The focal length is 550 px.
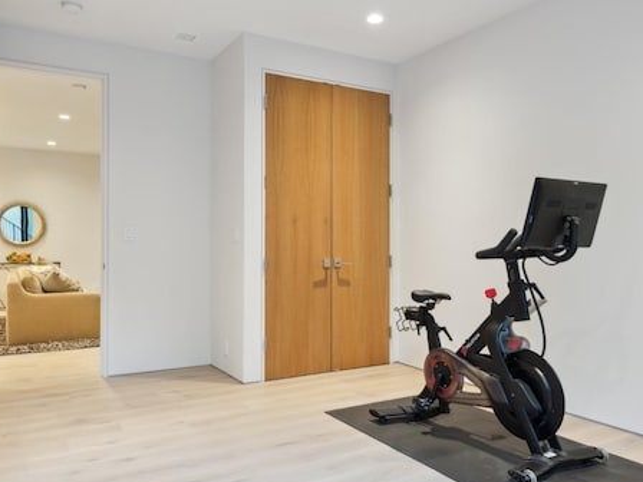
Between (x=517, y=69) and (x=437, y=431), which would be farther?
(x=517, y=69)

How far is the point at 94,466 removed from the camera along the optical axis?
105 inches

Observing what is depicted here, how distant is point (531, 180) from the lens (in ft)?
12.4

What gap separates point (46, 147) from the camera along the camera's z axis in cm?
897

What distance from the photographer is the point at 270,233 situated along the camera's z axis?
441 cm

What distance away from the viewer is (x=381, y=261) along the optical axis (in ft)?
16.3

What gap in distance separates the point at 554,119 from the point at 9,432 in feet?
12.6

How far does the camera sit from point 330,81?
4.70 metres

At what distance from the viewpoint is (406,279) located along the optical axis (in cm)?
492

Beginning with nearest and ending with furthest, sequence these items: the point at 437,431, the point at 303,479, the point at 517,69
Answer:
the point at 303,479, the point at 437,431, the point at 517,69

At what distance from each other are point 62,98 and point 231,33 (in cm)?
278

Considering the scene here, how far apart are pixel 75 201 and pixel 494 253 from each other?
843 centimetres

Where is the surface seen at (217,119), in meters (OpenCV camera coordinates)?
(-0.90, -1.05, 4.81)

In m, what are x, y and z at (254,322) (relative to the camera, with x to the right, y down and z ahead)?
(-0.52, 0.64, 4.32)

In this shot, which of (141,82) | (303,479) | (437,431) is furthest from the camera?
(141,82)

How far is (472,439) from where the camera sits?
9.92 feet

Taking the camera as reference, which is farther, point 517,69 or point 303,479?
point 517,69

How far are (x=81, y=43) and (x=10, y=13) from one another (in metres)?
0.55

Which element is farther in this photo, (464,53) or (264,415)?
(464,53)

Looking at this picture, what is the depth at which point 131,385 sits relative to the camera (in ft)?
13.8

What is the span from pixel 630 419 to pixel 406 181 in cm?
259

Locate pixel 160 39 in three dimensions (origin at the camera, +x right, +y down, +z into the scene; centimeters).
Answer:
(-129, -161, 446)

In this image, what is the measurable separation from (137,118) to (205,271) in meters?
1.42
